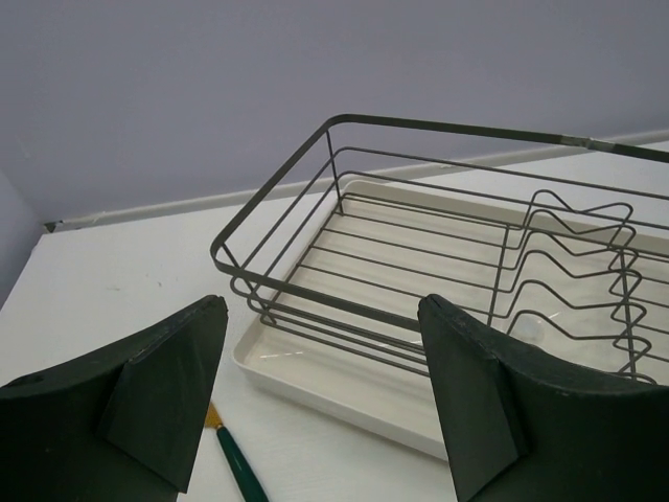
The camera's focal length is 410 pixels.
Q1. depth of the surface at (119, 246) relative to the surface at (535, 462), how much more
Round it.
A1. Around 46 cm.

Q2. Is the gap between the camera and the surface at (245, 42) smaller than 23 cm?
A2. Nope.

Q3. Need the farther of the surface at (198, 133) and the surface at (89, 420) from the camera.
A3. The surface at (198, 133).

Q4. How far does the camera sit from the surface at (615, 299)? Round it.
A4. Around 39 cm.

